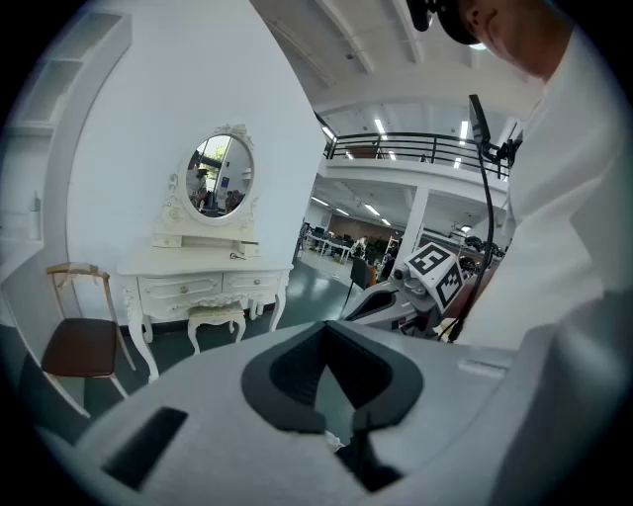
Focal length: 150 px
[request] Depth to the surface at (435, 165), please.
[reply] 105.8 in
[request] Is the camera more than 10 in away from the vanity at (197, 266)? Reply YES or NO.
[reply] YES
[request] Check if the surface at (277, 314) is closer to camera than the surface at (420, 317). Reply YES or NO.
[reply] NO
[request] dist the surface at (276, 153) to the vanity at (197, 266)?
[reply] 45.7 in
[request] is the surface at (276, 153) behind the surface at (440, 299) depth-wise
Reply YES or NO.
[reply] YES
[request] How far into the scene is the surface at (416, 265), counting from the camera?
[reply] 8.0 in
[request] What is the depth value of the surface at (268, 191)?
[reply] 50.7 in
